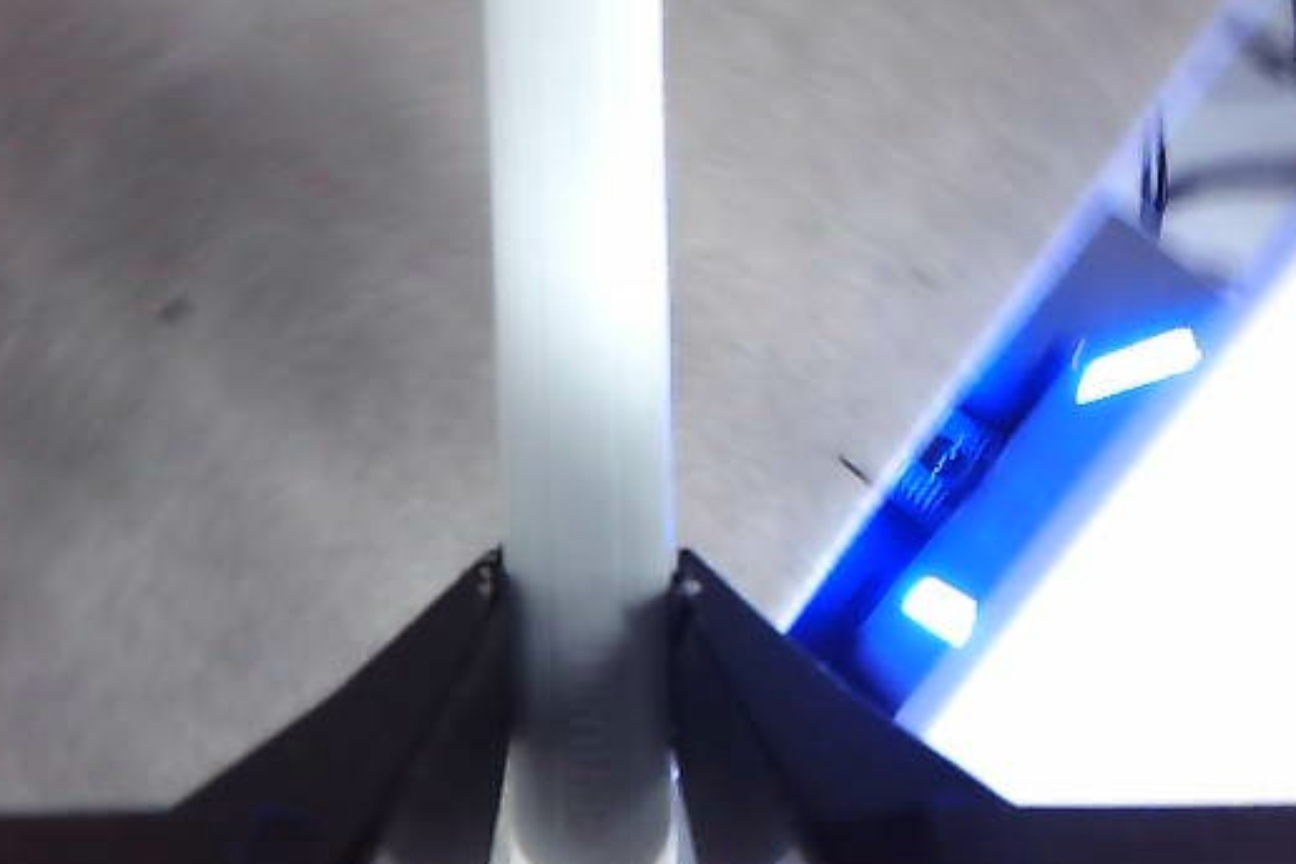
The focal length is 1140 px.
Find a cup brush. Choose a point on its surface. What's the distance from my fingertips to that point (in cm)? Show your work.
Where the fingertips would meet: at (588, 591), depth: about 13.3 cm
Cup brush: at (573, 209), depth: about 11.3 cm
Forward = object depth - fingertip depth = 11.3 - 13.3 = -2.0 cm
Right of the fingertips: about -0.1 cm
Down from the fingertips: about -4.2 cm
Straight-line distance = sqrt(forward^2 + right^2 + down^2) = sqrt((-2.0)^2 + (-0.1)^2 + (-4.2)^2) = 4.7 cm
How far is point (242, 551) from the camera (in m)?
0.258
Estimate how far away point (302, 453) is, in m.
0.260
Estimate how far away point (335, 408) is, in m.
0.261
